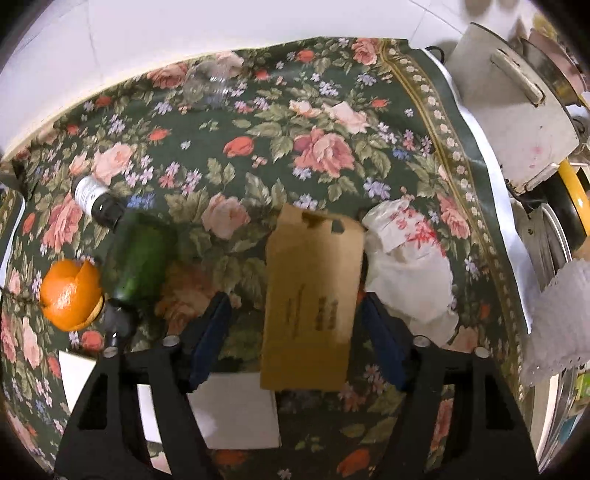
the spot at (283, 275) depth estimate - 9 cm.
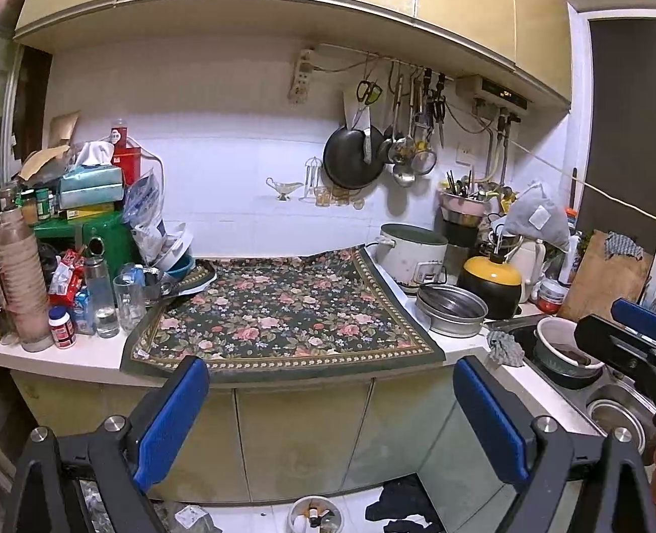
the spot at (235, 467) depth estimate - 71 cm.
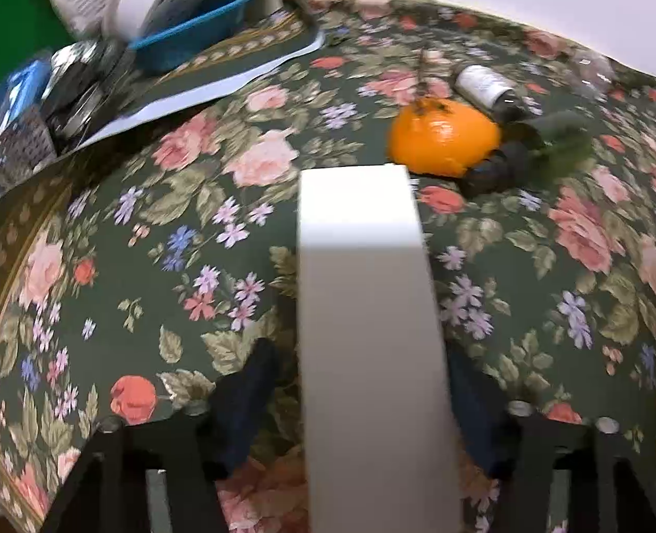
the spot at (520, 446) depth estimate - 5 cm.
